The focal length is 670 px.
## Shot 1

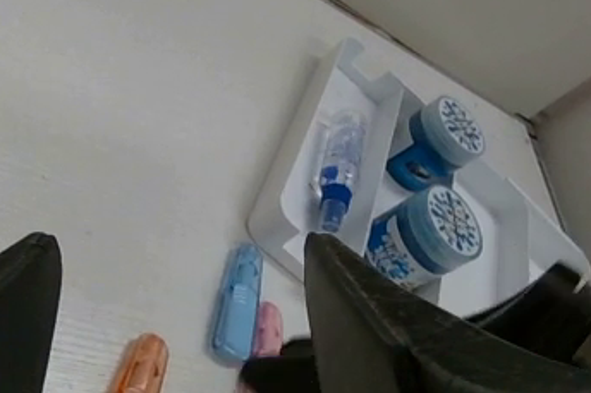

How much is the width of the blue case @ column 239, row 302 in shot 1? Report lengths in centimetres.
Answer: 2.8
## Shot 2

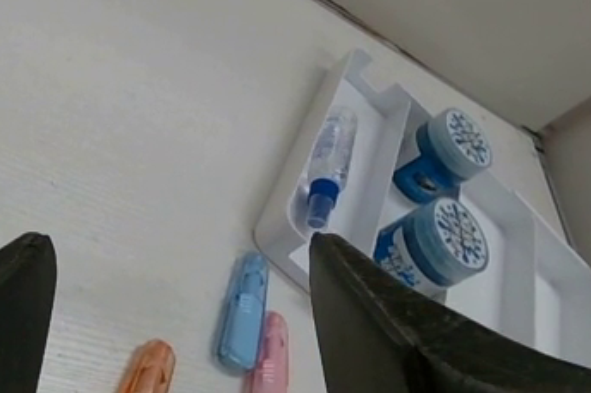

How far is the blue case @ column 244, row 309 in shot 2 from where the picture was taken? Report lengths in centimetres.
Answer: 42.3
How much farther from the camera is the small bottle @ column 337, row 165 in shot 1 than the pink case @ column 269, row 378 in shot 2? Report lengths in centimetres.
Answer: 12.4
